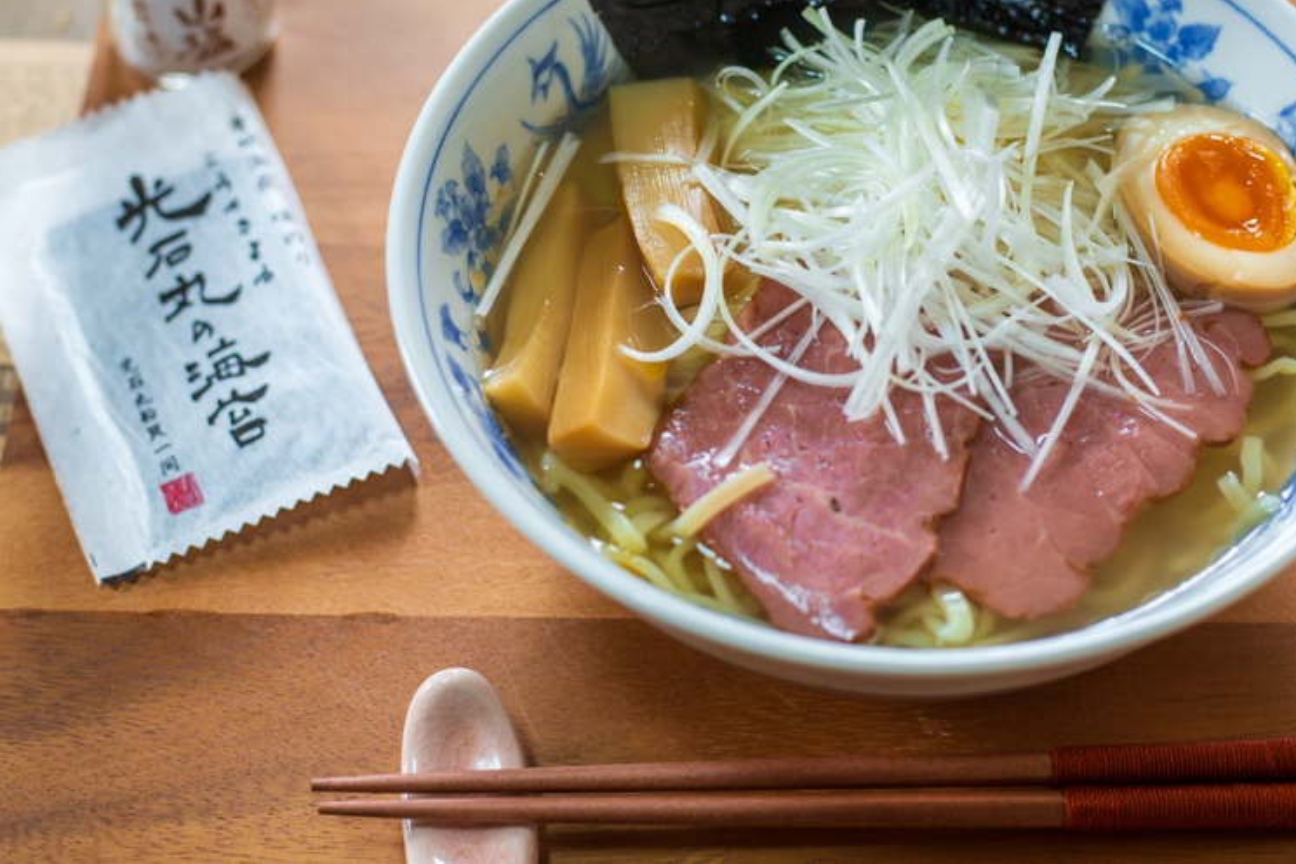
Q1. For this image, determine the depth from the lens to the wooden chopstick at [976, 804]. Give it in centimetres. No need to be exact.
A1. 30

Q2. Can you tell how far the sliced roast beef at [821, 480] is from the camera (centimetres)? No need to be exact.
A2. 32

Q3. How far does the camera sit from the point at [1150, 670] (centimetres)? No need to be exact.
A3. 33

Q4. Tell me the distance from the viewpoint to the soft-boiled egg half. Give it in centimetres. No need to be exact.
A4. 35

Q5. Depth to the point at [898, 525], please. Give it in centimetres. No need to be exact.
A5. 32

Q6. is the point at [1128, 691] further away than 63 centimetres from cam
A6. nope

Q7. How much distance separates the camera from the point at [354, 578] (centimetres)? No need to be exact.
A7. 33

